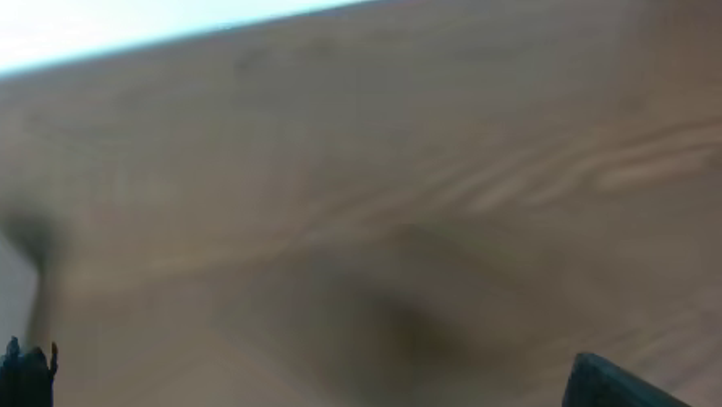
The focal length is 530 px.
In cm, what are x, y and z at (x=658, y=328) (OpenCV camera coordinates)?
(20.0, 8.5, 37.8)

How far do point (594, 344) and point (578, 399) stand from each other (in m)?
0.306

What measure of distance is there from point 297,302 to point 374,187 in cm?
12.7

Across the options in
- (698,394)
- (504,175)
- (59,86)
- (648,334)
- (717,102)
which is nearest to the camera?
(698,394)

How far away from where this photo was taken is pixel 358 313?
39.1 cm

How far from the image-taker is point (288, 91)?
553 mm

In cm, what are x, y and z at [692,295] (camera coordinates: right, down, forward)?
(23.0, 6.5, 39.2)

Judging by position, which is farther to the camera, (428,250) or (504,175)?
(504,175)

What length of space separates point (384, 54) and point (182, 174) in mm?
257

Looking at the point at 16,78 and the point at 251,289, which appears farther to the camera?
the point at 16,78

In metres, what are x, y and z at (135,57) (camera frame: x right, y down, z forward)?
(-0.274, -0.177, 0.609)

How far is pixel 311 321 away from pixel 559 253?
0.195m

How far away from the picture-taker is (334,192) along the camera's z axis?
465 mm

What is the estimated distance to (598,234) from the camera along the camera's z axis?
426mm

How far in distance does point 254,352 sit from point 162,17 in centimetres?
43.9

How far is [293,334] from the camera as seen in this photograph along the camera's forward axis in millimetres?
382

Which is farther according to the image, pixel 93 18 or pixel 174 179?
pixel 93 18

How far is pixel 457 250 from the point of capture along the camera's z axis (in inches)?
16.63

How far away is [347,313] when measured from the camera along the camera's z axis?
15.40 inches

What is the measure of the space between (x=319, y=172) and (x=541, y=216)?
0.625ft

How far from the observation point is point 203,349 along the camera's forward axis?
376 mm

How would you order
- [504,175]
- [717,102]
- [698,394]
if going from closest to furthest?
1. [698,394]
2. [504,175]
3. [717,102]

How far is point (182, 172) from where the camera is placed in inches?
19.19
